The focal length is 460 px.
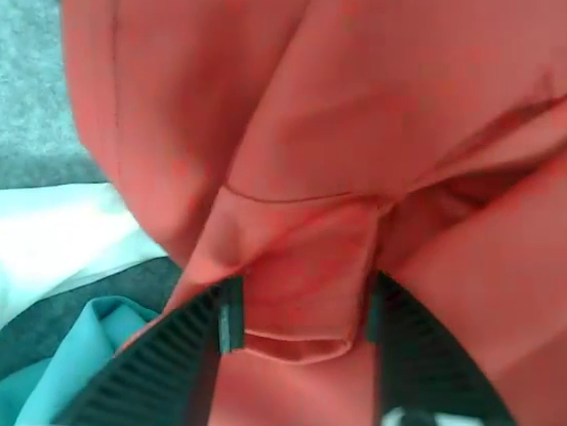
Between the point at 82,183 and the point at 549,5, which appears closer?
the point at 549,5

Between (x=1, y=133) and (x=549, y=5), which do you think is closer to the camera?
(x=549, y=5)

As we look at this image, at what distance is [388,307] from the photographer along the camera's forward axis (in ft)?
0.36

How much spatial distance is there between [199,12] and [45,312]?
133 mm

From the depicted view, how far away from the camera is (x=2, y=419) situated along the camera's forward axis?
0.17 m

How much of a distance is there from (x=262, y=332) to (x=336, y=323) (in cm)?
2.2

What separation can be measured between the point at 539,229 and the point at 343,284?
0.06 m

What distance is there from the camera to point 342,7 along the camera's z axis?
4.94 inches

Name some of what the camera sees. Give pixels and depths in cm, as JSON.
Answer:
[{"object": "red shirt", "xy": [302, 271], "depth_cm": 13.9}]

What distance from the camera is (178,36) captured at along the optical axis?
5.38 inches

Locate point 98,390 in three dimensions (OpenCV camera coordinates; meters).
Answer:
(-0.033, 0.032, 0.083)

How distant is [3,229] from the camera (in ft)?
0.50

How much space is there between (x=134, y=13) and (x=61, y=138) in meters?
0.05

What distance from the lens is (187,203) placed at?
14.6 cm

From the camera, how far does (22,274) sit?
6.31 inches

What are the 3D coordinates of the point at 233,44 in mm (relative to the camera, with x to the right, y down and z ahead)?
(-15, -50, 138)

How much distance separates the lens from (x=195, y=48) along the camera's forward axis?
13.8 centimetres
